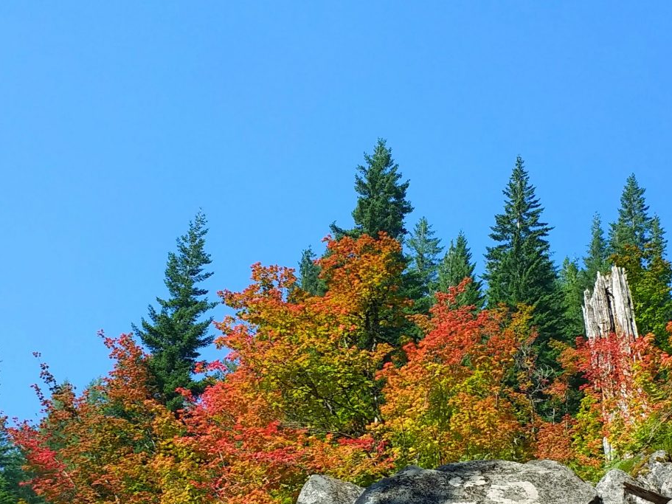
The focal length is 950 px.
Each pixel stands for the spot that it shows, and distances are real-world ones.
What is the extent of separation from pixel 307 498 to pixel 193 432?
8466 mm

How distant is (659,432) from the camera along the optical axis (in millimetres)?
14088

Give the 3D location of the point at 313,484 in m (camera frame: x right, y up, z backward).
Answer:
(-0.29, -2.99, -12.01)

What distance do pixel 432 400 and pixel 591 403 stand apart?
445 cm

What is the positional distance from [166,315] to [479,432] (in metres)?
26.9

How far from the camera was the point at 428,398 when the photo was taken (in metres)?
15.7

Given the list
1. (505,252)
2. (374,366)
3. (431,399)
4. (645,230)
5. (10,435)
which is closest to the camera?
(431,399)

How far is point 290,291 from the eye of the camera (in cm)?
2045

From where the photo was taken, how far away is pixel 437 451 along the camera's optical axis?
50.1 feet

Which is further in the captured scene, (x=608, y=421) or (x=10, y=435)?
(x=10, y=435)

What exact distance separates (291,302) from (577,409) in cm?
1742

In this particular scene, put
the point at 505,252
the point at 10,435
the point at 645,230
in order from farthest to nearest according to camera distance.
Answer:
the point at 645,230, the point at 505,252, the point at 10,435

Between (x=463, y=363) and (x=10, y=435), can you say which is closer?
(x=463, y=363)

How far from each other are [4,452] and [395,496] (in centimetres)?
4810

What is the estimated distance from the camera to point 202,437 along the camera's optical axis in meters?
18.0

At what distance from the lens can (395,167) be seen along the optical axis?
4213cm

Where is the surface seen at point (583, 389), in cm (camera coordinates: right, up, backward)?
(718, -398, -2692)

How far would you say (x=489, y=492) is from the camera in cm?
947

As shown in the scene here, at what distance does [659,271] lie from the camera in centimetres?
2637

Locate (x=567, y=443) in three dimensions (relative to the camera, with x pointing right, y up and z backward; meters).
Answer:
(4.76, -3.93, -18.94)

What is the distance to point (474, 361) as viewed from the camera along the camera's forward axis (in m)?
18.1

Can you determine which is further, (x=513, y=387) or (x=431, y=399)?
(x=513, y=387)

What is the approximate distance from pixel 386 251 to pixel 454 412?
9.69 meters
